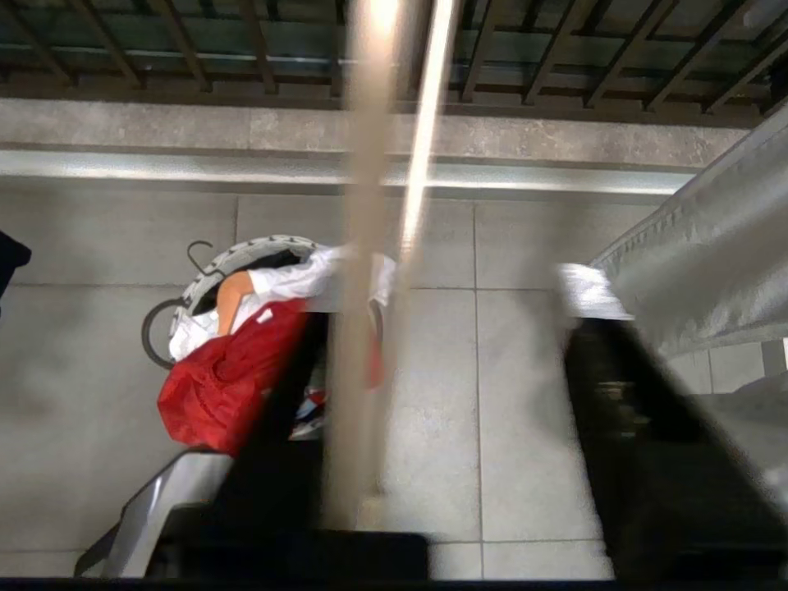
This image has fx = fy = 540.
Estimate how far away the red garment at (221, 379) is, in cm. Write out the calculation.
Actual size ~ 26.9 cm
Opposite edges: (186, 443), (261, 308)
Size in pixels = sqrt((261 - 186)**2 + (443 - 308)**2) = 154 px
Distance = focal length * actual size / size in pixels = 540 * 26.9 / 154 = 94.3 cm
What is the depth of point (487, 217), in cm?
132.2
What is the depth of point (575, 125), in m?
1.103
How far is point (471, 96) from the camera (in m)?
1.054
